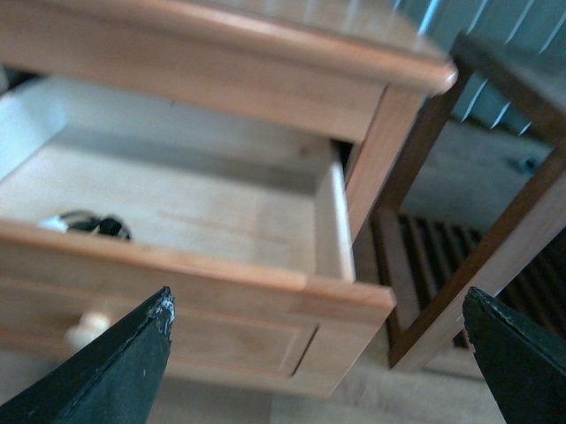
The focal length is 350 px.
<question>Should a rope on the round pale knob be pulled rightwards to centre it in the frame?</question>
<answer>Yes</answer>
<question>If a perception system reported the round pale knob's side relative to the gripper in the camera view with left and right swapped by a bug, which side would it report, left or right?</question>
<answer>Right</answer>
